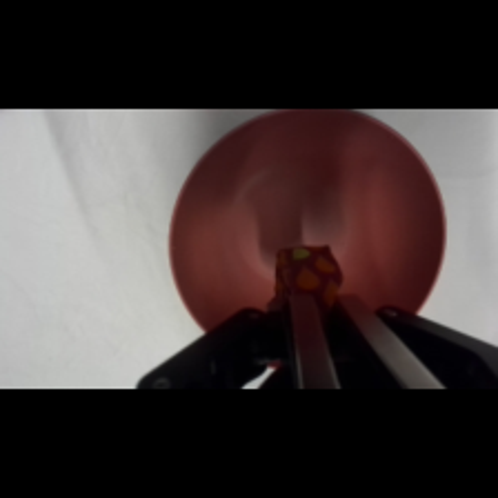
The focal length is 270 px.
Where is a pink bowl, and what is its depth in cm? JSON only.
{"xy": [345, 183], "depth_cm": 20.5}
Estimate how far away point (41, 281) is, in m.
0.246
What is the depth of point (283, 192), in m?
0.214
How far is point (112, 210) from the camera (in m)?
0.226
